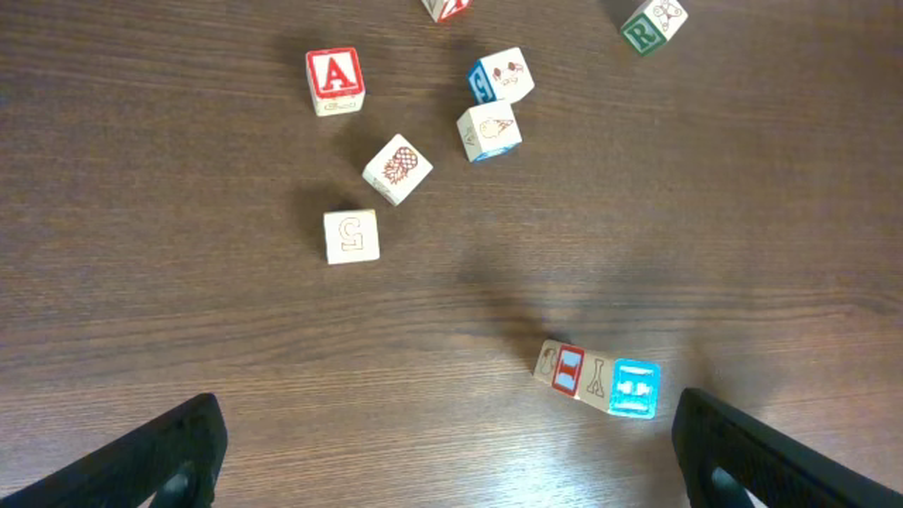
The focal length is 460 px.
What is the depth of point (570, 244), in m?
0.350
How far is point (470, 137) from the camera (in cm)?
31.4
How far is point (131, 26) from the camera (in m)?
0.277
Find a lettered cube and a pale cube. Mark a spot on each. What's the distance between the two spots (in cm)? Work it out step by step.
Lettered cube: pixel (400, 168), depth ≈ 28.5 cm
Pale cube: pixel (487, 124), depth ≈ 30.4 cm
Difference in the image plane ≈ 6.5 cm
Depth difference = 30.4 - 28.5 = 1.9 cm
Total distance = √(difference in the image plane² + depth difference²) = √(6.5² + 1.9²) = 6.8 cm
